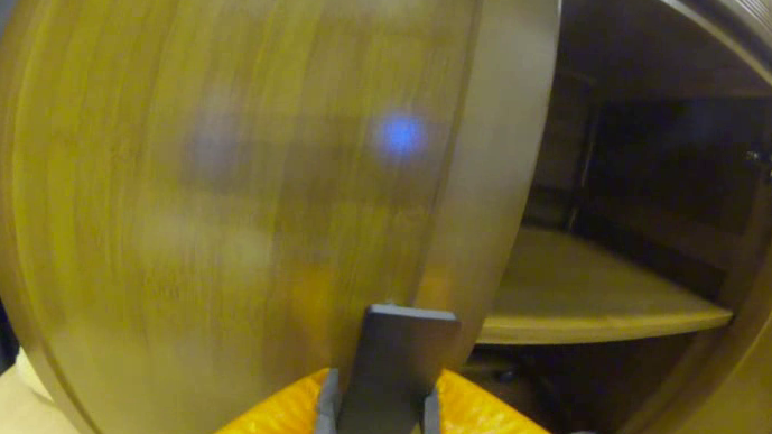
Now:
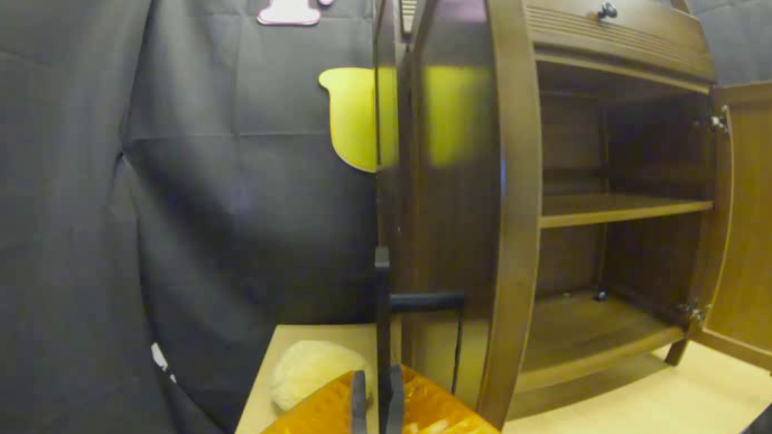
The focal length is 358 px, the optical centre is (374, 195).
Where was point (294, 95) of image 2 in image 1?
hidden
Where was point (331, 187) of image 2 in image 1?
hidden
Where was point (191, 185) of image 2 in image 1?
hidden
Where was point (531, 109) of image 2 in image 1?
moved
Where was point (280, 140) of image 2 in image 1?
hidden
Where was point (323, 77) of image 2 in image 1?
hidden
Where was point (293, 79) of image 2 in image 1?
hidden
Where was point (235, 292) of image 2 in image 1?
hidden
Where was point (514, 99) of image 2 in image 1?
moved
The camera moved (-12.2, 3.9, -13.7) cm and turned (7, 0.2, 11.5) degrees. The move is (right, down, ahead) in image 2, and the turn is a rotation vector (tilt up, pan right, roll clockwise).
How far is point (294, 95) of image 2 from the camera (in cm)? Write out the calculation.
Match in image 1: hidden, so can't triangulate
Estimated depth ≈ 46.7 cm
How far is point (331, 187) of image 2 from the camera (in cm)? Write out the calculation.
Match in image 1: hidden, so can't triangulate
Estimated depth ≈ 48.0 cm
